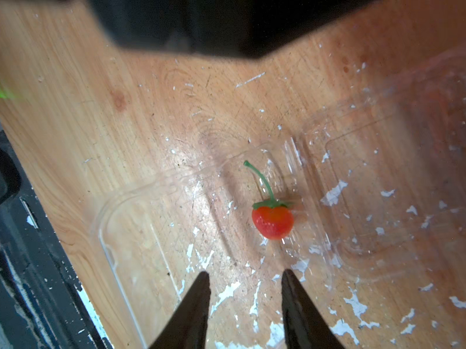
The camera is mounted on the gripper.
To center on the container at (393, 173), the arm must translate right.
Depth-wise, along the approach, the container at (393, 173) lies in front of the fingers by 2 in.
